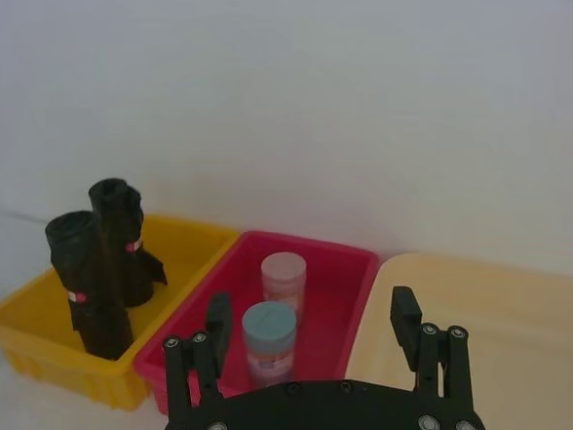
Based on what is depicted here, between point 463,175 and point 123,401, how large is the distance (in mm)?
403

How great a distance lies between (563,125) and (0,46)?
71.0 cm

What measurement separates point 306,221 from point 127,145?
27.9 cm

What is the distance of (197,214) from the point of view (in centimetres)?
55.6

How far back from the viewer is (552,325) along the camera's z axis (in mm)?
418

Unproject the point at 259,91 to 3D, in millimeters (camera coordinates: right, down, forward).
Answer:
(-31, -142, 442)

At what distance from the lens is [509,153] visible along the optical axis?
0.374 m

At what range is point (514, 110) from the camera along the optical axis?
14.00 inches

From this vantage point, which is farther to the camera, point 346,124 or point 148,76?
point 148,76

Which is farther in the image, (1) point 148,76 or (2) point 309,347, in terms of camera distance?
(1) point 148,76

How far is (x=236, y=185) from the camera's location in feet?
1.680

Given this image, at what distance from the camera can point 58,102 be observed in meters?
0.558

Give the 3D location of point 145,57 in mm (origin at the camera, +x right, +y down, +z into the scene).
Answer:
(-173, -195, 473)

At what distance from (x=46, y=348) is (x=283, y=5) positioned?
1.308ft

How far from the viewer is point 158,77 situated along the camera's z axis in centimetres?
48.1

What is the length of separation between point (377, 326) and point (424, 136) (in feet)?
0.695

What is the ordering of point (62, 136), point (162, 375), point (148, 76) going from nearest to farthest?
point (162, 375)
point (148, 76)
point (62, 136)

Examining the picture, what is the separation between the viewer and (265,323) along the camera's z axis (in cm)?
34.7

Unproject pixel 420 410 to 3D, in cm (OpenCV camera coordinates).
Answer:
(3.5, 5.2, 9.9)

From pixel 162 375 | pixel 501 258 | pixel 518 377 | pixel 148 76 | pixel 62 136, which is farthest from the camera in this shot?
pixel 62 136

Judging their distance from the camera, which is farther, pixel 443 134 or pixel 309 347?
pixel 309 347

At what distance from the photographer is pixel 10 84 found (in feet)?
1.891

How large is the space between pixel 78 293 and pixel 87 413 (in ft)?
0.379
